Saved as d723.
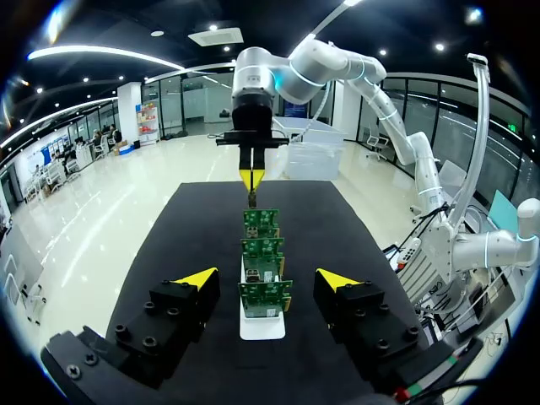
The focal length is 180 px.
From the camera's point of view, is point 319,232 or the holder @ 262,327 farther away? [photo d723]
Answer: point 319,232
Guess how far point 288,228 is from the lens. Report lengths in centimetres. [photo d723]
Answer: 51.4 cm
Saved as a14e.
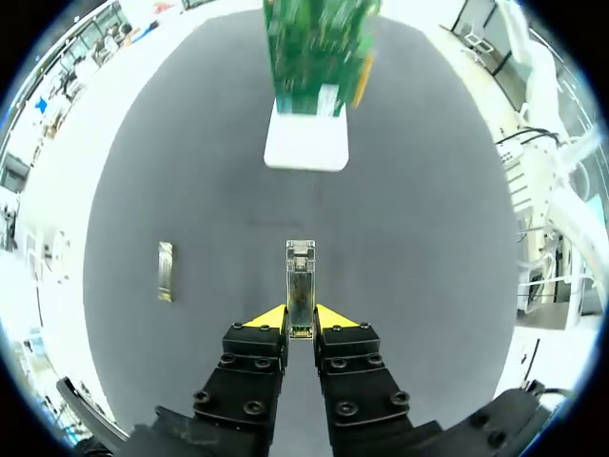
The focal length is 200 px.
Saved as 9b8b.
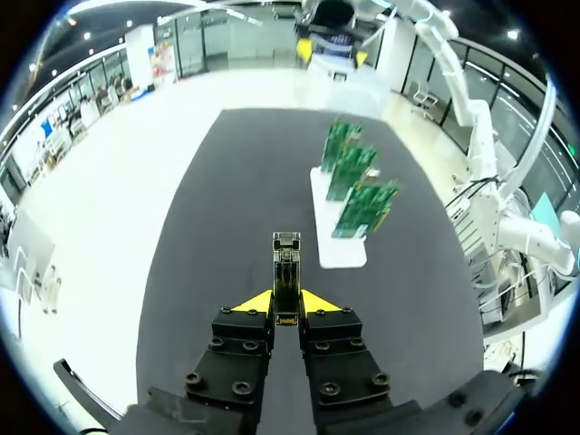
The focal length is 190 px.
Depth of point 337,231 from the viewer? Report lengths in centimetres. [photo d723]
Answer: 50.6 cm
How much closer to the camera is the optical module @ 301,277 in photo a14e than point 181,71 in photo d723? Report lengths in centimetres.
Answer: 375.8 cm
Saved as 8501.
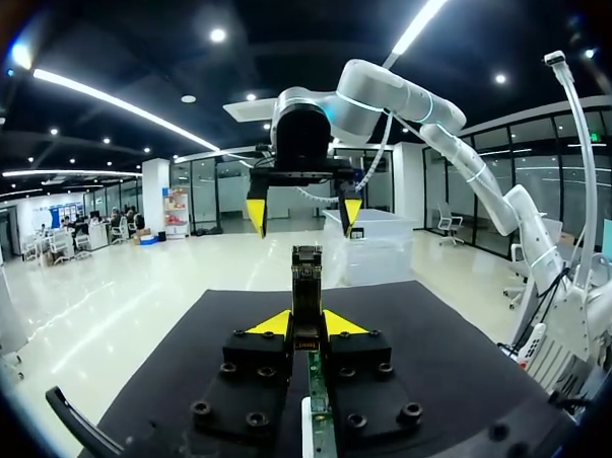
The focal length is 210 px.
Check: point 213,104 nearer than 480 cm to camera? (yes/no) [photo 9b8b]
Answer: yes
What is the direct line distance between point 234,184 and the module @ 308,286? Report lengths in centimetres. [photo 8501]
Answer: 583.7 cm
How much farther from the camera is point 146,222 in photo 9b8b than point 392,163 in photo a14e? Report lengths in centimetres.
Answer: 102.4 cm
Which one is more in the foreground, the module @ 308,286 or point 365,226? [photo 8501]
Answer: the module @ 308,286
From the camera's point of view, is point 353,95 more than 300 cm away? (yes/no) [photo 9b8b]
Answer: no
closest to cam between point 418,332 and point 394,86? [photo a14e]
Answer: point 418,332
